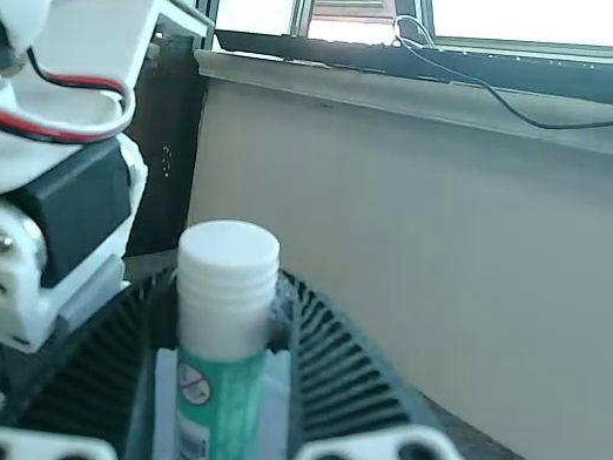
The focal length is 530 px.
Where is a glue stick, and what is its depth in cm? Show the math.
Position in the image: (228, 259)
Endpoints: (179, 340), (268, 340)
Span in pixels = 268 - 179 = 89 px
Real span ≈ 2.0 cm
Depth = focal length × real span / span in pixels = 530 × 2.0 / 89 = 11.9 cm
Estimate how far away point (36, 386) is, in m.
0.09
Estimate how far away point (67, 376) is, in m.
0.09
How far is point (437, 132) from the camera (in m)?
0.47
